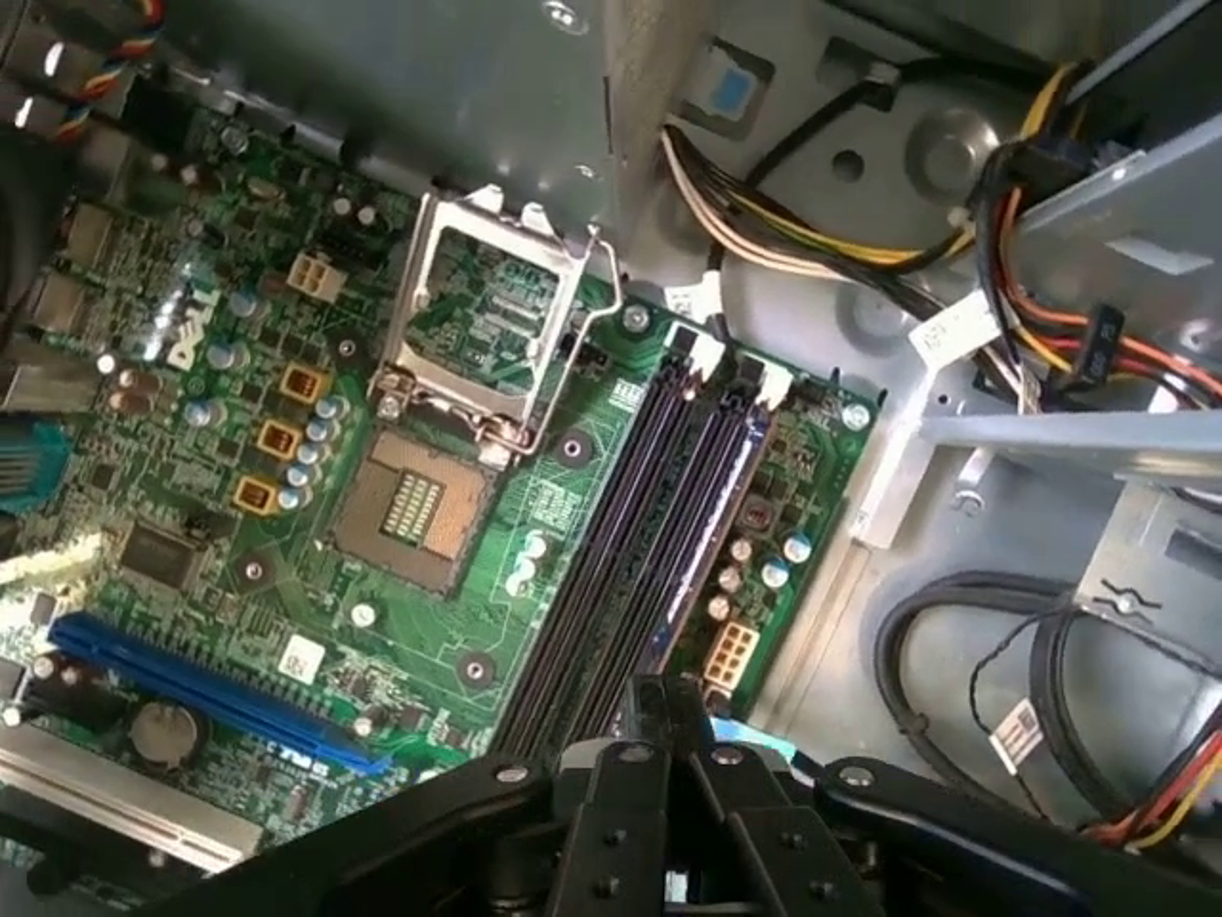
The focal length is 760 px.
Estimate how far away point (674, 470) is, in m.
0.225
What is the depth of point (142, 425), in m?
0.230
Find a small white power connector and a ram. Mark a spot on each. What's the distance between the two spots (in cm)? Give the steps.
Small white power connector: at (726, 660), depth ≈ 22.0 cm
Ram: at (711, 518), depth ≈ 20.2 cm
Offset in the image plane ≈ 4.3 cm
Depth offset = 22.0 - 20.2 = 1.8 cm
Straight-line distance = √(offset in the image plane² + depth offset²) = √(4.3² + 1.8²) = 4.7 cm
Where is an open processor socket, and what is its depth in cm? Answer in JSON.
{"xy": [415, 509], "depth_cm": 22.9}
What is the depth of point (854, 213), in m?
0.232
